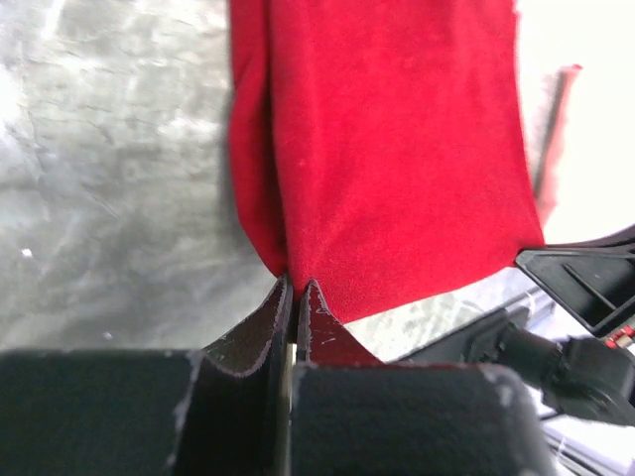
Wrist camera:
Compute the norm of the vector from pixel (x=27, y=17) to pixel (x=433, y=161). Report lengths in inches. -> I get 8.5 in.
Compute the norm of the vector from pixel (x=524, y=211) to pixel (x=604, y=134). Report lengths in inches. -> I get 13.6 in.
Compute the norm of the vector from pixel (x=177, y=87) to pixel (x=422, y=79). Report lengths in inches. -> I get 6.2 in.
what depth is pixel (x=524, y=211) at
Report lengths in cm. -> That's 30.4 cm.
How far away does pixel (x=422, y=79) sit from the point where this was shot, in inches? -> Its depth is about 9.5 in.
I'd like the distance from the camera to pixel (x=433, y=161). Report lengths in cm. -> It's 25.5 cm away.
